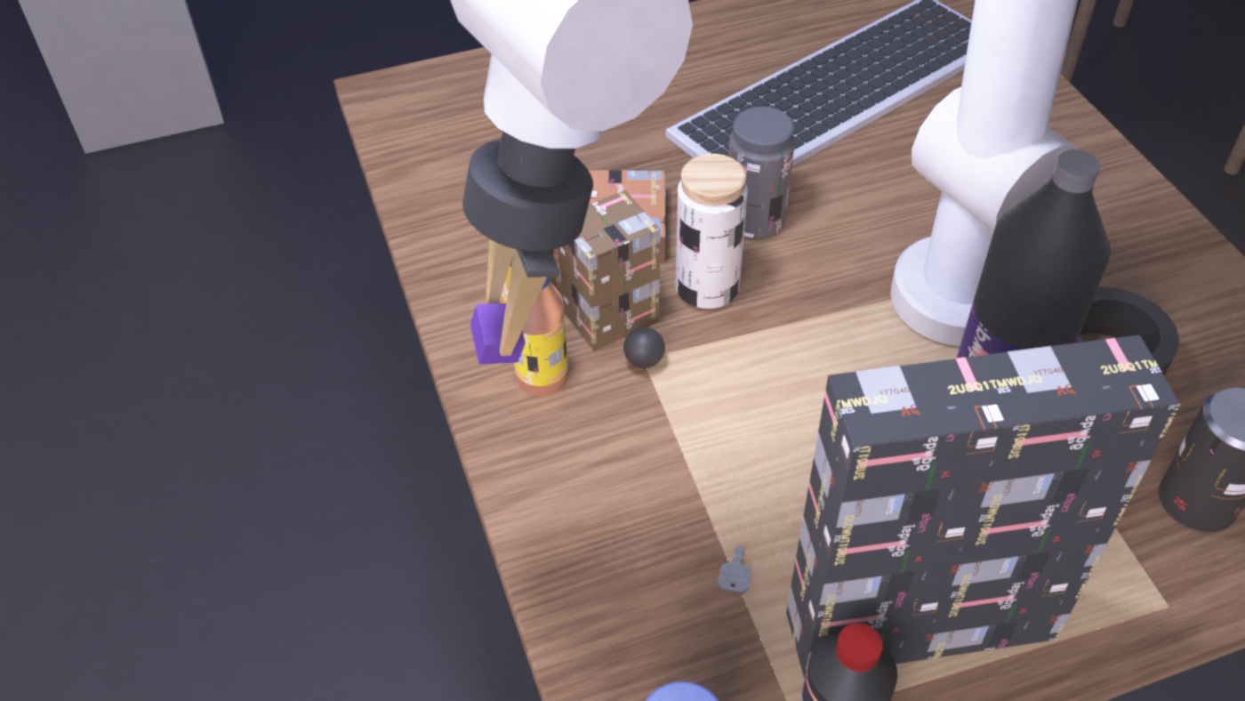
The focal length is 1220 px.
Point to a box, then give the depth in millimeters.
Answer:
(971, 494), 791 millimeters

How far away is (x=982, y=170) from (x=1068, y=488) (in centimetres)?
34.2

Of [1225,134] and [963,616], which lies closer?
[963,616]

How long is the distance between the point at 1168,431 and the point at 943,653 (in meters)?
0.334

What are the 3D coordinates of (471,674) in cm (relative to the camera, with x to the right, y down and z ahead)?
(-22.2, 47.7, 179.8)

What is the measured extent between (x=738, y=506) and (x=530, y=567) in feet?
0.617

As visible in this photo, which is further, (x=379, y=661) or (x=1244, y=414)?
(x=379, y=661)

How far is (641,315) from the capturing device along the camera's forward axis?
118.9 cm

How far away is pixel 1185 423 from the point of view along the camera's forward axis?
112.1 cm

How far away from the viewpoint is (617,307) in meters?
1.161

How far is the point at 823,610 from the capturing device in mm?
878

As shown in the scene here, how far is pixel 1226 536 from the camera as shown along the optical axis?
104.0cm

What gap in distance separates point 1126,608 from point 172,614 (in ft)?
4.653

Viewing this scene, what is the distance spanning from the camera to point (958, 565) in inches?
33.83

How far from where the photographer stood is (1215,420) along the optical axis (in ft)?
3.179

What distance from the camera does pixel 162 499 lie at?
2.011 metres

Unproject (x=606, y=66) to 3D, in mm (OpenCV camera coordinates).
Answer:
(-9, -155, 667)

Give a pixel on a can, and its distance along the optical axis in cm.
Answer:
(1209, 466), 98.5 cm

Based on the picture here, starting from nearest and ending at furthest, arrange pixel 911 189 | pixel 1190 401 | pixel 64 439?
1. pixel 1190 401
2. pixel 911 189
3. pixel 64 439
